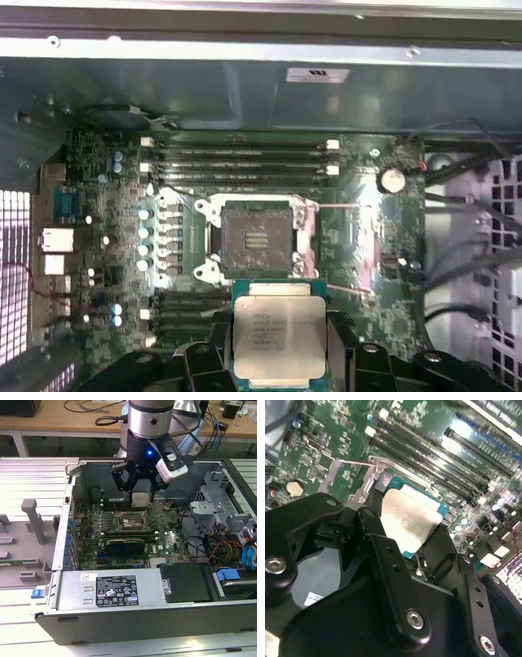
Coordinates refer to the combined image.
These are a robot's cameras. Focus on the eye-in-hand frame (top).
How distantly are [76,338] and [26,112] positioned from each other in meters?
0.184

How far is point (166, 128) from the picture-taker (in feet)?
0.877

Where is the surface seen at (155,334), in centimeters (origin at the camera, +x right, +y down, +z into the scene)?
(-8.5, 10.8, 25.7)

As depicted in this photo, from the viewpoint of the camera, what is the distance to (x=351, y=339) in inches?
4.70

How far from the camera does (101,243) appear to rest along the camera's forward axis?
265 millimetres

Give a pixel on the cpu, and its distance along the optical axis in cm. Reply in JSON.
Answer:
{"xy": [280, 335], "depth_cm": 14.4}

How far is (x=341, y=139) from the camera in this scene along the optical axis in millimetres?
275

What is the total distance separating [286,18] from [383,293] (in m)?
0.231

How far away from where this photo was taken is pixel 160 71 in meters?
0.162

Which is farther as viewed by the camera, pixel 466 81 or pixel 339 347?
pixel 466 81

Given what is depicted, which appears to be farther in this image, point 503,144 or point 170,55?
point 503,144

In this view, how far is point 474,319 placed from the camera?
286mm

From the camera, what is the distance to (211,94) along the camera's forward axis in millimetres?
192

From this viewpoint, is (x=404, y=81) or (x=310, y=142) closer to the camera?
(x=404, y=81)

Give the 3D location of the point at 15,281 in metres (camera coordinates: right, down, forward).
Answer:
(-0.166, 0.055, 0.216)

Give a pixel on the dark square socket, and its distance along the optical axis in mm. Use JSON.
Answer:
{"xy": [255, 236], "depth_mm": 267}

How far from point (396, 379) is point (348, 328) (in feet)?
0.130

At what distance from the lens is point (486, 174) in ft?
0.940

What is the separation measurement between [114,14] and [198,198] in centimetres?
16.5
